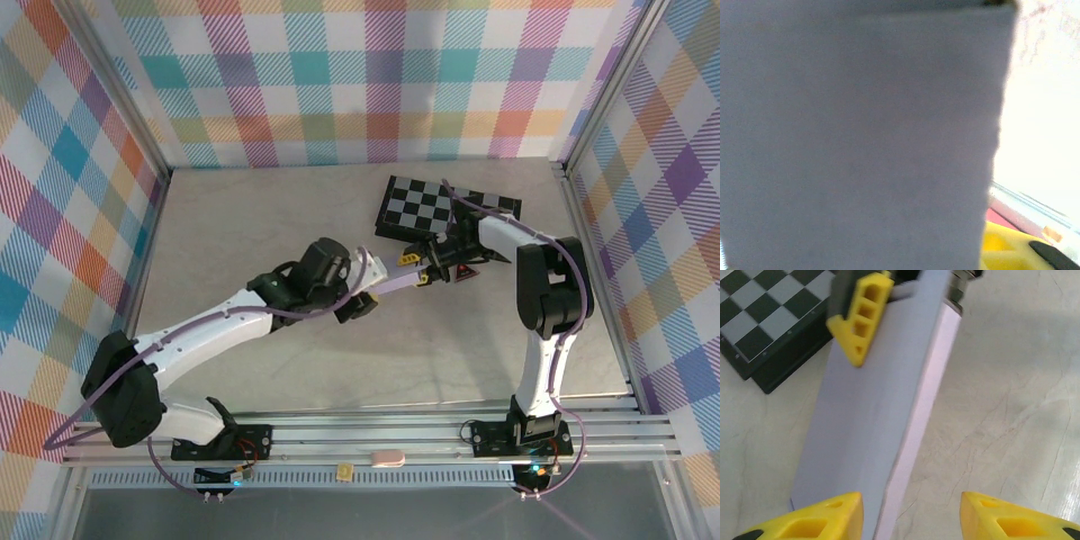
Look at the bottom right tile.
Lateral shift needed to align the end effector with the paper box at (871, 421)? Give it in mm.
Left 24mm.
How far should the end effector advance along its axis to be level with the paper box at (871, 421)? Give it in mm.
About 62mm.
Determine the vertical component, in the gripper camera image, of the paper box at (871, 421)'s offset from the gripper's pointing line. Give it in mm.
Up 5mm.
